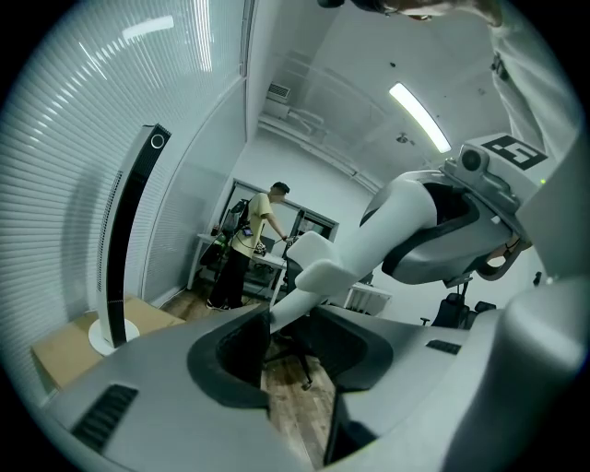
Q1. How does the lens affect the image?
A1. It gives a strongly curved fisheye view with dark corners.

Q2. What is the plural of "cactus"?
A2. It can be "cacti" or "cactuses".

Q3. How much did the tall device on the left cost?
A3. I can't tell its price from the photo.

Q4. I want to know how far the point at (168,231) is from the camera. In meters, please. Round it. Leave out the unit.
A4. 1.0

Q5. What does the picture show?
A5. A fisheye view of a bright indoor room with pale robotic equipment in the foreground, a tall slim device on the left, and a person in a yellow shirt standing by a desk.

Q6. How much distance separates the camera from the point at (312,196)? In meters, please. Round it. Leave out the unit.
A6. 2.7

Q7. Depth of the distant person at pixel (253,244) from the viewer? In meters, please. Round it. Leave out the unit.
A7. 1.5

